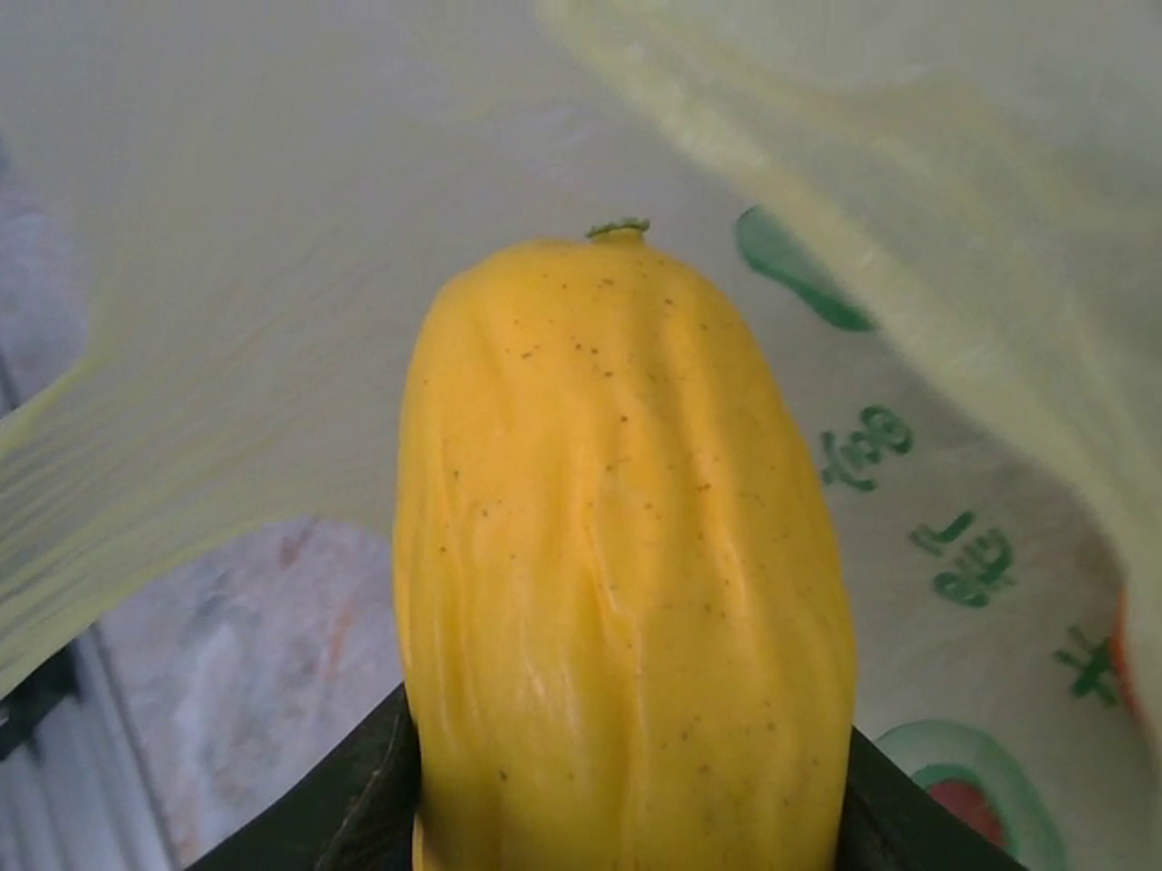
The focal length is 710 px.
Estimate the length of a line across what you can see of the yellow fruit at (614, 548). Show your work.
Actual size ≈ 5.1 cm
Endpoints: (394, 548), (837, 548)
Size in pixels = 837 − 394 = 443 px
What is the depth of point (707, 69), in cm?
26.8
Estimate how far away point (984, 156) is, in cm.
21.7
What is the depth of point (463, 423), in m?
0.079
